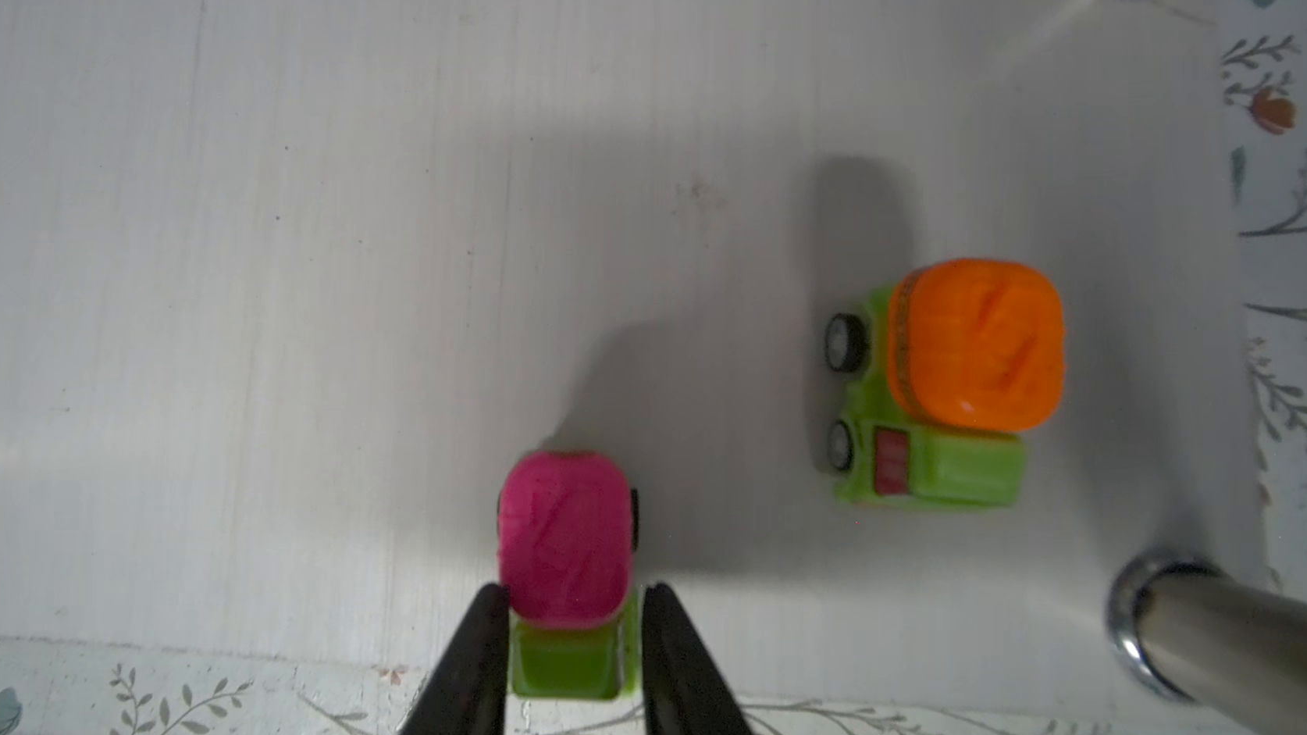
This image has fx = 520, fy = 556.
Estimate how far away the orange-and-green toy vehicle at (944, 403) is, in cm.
9.1
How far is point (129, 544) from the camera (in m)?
0.130
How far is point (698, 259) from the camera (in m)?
0.131
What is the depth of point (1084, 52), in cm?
13.2
